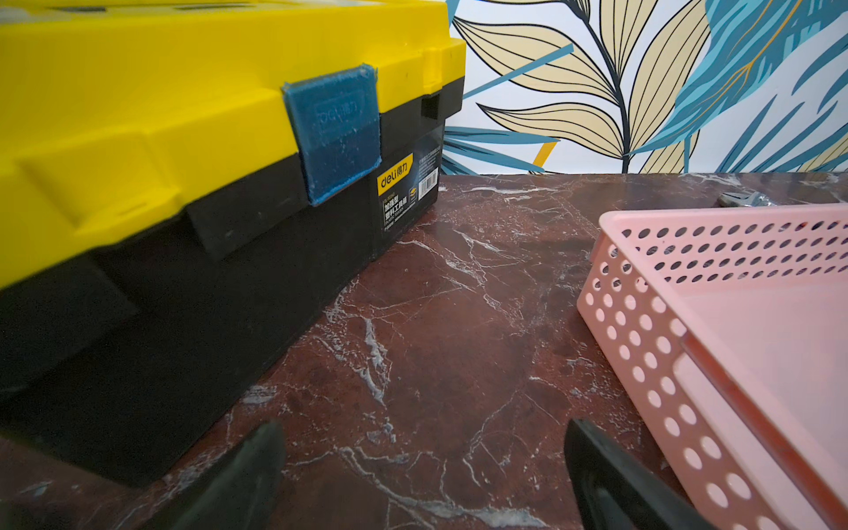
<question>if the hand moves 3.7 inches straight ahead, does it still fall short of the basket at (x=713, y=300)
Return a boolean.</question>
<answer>true</answer>
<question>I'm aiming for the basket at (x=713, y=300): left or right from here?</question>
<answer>right</answer>
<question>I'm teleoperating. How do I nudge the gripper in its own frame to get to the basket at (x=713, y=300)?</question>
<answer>right 10.1 inches, down 2.3 inches and forward 6.2 inches</answer>
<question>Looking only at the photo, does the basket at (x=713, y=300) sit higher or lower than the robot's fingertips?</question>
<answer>higher</answer>
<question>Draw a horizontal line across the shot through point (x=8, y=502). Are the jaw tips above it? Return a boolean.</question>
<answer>true</answer>
